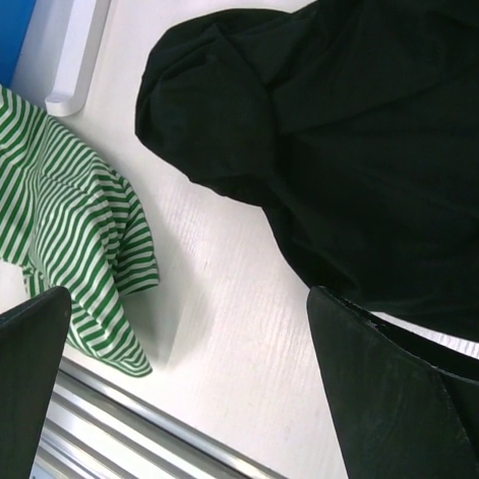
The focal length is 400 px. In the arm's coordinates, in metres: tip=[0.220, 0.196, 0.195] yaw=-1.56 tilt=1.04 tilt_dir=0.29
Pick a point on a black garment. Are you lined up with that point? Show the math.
Black garment: at (359, 115)
Where the gripper would land, going straight down: (291, 286)
Error right in the picture ≈ 0.056 m
Error up in the picture ≈ 0.115 m
Picture right, in the arm's axes = (cos(yaw), sin(yaw)) = (cos(-1.56), sin(-1.56)) = (0.011, -1.000)
Picture up, in the arm's axes = (-sin(yaw), cos(yaw)) = (1.000, 0.011)
Move = error right × picture right + error up × picture up = 0.056 × (0.011, -1.000) + 0.115 × (1.000, 0.011) = (0.116, -0.055) m
Target = tip + move = (0.220, 0.196) + (0.116, -0.055) = (0.336, 0.141) m
Length of the move = √(0.116² + (-0.055)²) = 0.128 m
Lined up (within 0.02 m)? 0.128 ≥ 0.02, so no
